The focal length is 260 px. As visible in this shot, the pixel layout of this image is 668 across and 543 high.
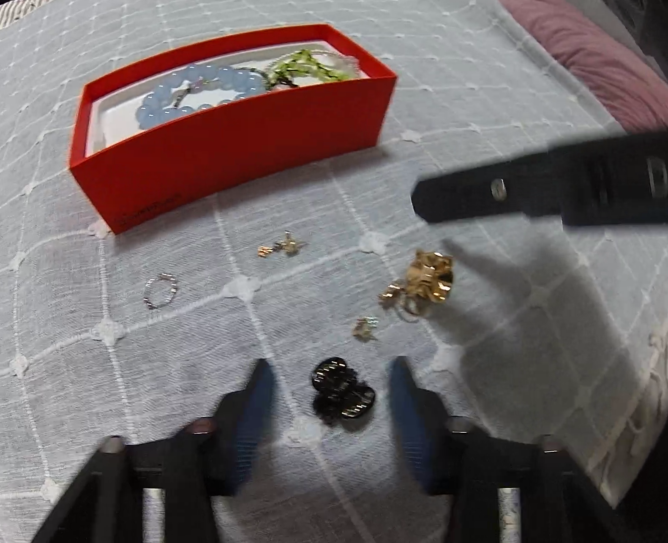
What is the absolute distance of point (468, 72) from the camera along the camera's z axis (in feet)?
0.957

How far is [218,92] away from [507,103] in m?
0.298

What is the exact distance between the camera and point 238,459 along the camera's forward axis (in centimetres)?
7.0

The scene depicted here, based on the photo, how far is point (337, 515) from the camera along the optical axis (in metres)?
0.096

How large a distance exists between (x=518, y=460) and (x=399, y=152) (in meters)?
0.191

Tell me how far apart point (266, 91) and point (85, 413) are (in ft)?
0.645

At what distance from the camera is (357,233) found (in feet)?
0.535

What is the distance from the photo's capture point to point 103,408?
100 mm

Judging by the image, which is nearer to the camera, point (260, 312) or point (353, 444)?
point (353, 444)

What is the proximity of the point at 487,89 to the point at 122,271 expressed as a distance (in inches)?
15.03

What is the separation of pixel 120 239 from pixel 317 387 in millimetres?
134

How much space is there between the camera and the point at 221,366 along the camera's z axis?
0.397 ft

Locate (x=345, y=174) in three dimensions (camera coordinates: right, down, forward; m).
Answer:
(0.007, -0.060, 0.183)

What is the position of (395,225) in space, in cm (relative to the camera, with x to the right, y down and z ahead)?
(3.4, -2.6, 16.9)

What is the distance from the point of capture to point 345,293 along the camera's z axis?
14.7 centimetres

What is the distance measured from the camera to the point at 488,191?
84 millimetres

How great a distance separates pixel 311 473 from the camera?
104 millimetres

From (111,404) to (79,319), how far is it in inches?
1.92

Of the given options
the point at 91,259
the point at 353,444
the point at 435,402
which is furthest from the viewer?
the point at 91,259

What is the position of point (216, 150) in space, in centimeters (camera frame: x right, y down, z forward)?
(-6.0, -6.2, 14.1)

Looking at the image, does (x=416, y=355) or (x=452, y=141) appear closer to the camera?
(x=416, y=355)

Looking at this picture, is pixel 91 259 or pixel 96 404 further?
pixel 91 259

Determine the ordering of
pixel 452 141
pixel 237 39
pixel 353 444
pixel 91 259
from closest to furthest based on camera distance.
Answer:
pixel 353 444, pixel 91 259, pixel 237 39, pixel 452 141
